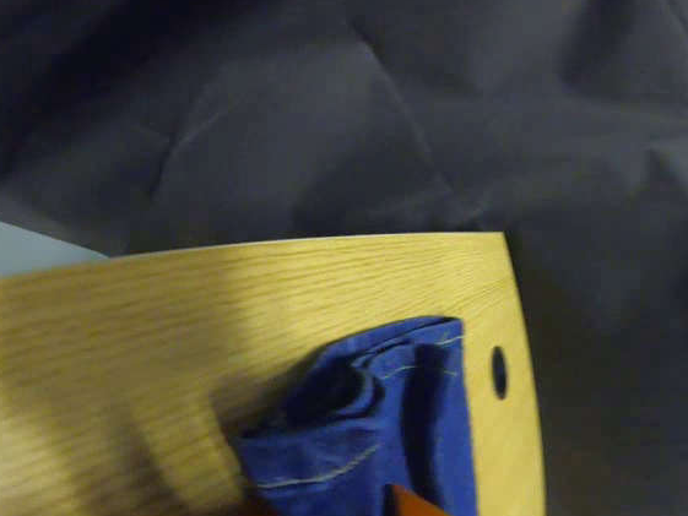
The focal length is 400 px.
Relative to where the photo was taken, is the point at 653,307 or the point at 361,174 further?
the point at 361,174

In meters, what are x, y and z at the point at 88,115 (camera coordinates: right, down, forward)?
(-0.362, -0.253, 0.443)

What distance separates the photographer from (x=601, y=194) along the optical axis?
1.317 feet

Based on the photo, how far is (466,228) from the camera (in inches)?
20.65

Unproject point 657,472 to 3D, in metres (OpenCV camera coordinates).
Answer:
(0.433, 0.307, 0.326)

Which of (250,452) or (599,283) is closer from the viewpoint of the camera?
(250,452)

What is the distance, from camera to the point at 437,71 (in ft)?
1.428

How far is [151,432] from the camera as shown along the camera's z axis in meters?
0.093

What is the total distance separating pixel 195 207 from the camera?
639 mm

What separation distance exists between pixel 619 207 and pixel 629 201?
0.054 feet

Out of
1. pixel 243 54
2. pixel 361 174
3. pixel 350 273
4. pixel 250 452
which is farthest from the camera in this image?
pixel 361 174

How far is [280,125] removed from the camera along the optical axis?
516 mm

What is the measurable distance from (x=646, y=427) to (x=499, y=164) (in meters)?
0.441

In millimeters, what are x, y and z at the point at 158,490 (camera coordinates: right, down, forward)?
(-56, 73, 85)

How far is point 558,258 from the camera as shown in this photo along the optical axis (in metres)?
0.448

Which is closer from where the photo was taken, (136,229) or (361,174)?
(361,174)

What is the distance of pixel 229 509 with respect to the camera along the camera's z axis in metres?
0.099

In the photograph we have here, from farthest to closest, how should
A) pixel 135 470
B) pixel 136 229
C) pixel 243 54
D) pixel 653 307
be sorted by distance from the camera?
pixel 136 229 → pixel 243 54 → pixel 653 307 → pixel 135 470

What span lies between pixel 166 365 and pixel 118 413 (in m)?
0.024

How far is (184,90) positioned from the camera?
18.50 inches

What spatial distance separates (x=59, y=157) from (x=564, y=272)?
78.3 centimetres

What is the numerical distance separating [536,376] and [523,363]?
61 mm

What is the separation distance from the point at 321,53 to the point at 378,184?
22.4 centimetres
